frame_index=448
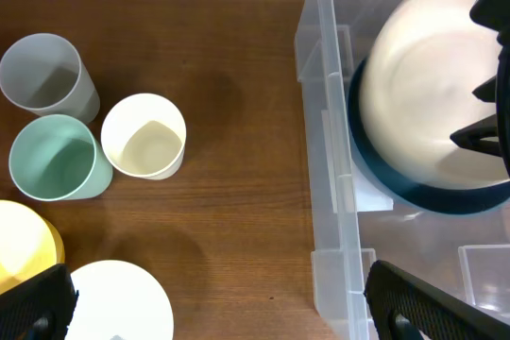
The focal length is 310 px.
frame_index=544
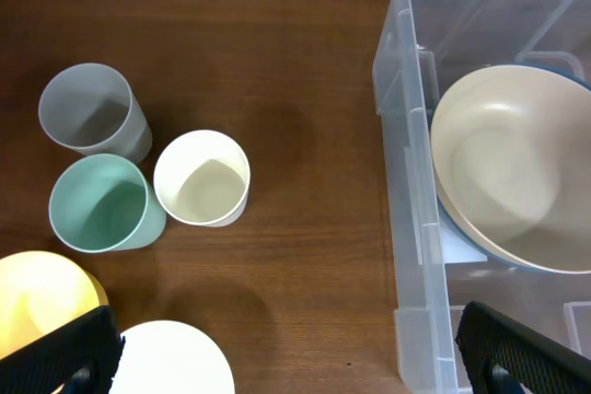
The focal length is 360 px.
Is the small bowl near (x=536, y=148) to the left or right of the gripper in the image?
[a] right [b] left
a
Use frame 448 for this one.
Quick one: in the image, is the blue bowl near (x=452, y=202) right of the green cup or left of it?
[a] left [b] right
b
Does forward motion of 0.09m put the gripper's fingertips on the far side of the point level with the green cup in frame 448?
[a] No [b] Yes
a
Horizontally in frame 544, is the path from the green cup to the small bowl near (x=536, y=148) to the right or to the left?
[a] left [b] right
b
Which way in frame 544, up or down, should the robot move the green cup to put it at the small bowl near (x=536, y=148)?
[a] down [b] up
b
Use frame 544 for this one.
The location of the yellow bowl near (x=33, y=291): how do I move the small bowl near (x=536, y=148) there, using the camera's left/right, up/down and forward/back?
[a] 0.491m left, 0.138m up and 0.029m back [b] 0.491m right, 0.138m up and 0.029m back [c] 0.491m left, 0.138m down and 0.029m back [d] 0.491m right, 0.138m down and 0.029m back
c
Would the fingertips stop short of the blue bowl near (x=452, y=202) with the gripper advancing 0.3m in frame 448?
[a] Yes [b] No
b
